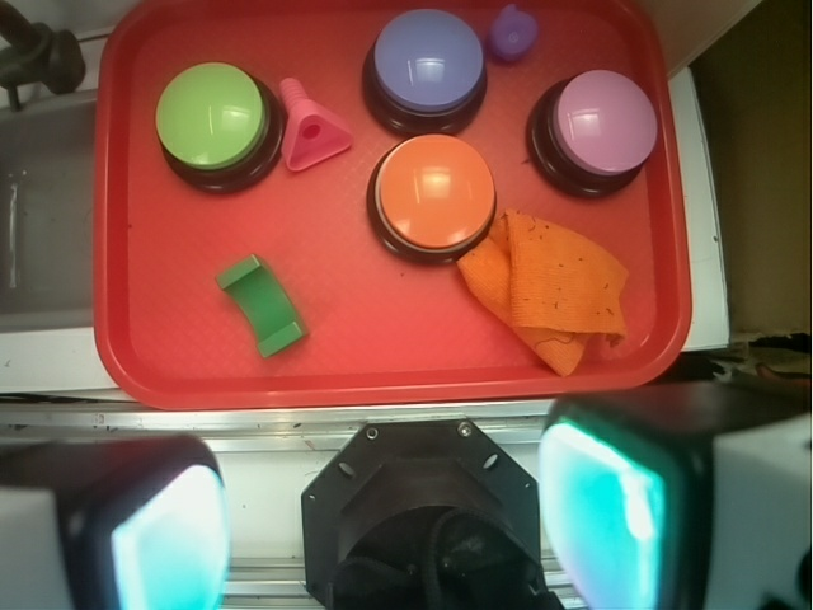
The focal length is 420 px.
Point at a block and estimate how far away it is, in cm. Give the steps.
Pixel: (259, 305)
Endpoints: (246, 315), (285, 291)
Size in the image = sqrt((285 - 246)**2 + (315 - 291)**2) = 46 px
Actual size ~ 3.0 cm
Distance from the camera = focal length * actual size / size in the image = 420 * 3.0 / 46 = 27.4 cm
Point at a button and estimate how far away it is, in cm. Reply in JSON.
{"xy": [212, 123], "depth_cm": 25.8}
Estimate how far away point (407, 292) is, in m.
0.288
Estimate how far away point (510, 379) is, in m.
0.273
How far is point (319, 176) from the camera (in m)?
0.291
